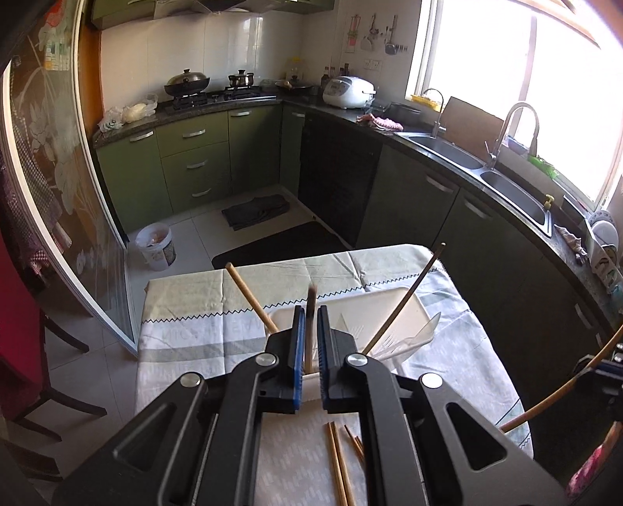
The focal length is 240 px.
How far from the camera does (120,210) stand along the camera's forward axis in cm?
118.7

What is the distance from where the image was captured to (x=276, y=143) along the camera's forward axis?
1.597 m

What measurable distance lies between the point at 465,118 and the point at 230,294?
1.396 meters

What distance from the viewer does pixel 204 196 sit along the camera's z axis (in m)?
1.555

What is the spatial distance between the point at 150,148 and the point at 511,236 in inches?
70.39

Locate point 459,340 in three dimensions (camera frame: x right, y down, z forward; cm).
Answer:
(26.7, 15.1, 34.6)

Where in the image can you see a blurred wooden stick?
(310, 322)

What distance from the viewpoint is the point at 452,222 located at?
0.801 metres

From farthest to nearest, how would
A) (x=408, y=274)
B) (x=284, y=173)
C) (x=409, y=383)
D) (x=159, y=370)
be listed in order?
(x=284, y=173)
(x=408, y=274)
(x=159, y=370)
(x=409, y=383)

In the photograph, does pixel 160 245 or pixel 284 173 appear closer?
pixel 160 245

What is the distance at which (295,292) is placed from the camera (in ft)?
1.292

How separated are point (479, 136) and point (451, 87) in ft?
1.419

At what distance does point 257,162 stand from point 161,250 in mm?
916

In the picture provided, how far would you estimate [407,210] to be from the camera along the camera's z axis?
0.980 metres

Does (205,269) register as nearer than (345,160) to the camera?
No

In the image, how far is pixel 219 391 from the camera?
0.224 ft

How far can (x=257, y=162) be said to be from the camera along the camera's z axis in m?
1.628

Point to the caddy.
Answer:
(249, 296)

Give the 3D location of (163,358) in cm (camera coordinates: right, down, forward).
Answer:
(-21.5, 15.2, 28.2)
